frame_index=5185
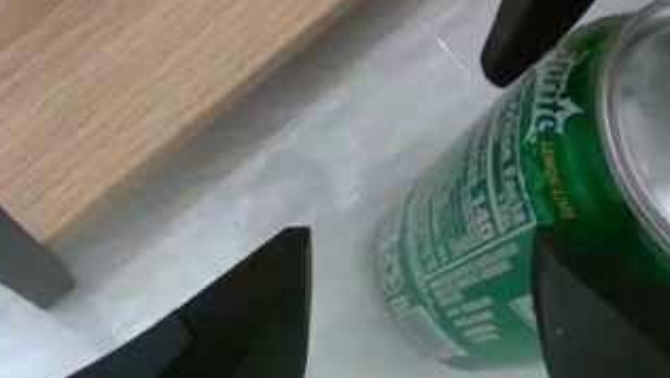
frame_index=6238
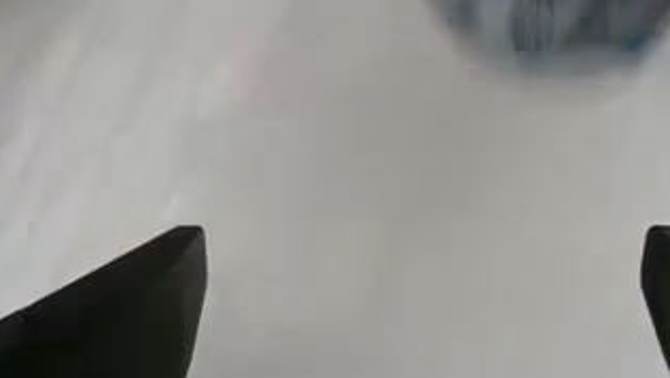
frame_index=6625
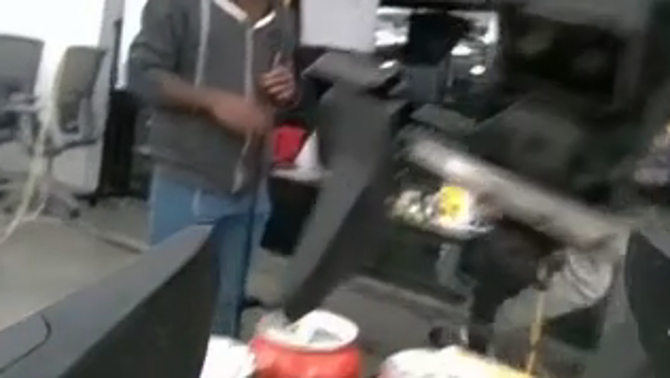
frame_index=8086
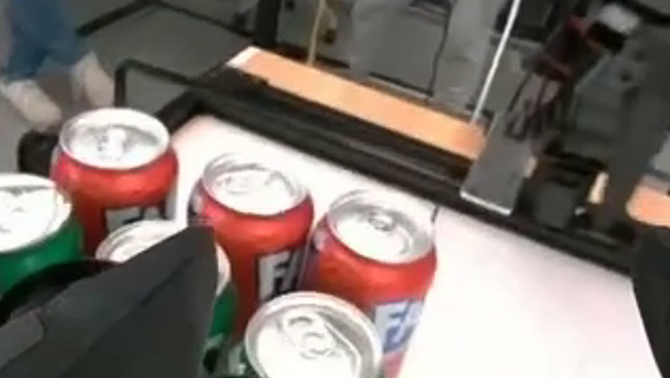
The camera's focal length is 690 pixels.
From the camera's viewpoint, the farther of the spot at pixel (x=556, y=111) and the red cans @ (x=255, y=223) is the spot at pixel (x=556, y=111).
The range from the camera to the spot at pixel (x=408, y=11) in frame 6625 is 326 centimetres.
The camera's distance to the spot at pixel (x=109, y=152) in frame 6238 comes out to 23 centimetres.
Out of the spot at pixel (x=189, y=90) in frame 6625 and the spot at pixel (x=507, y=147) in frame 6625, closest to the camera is the spot at pixel (x=507, y=147) in frame 6625.
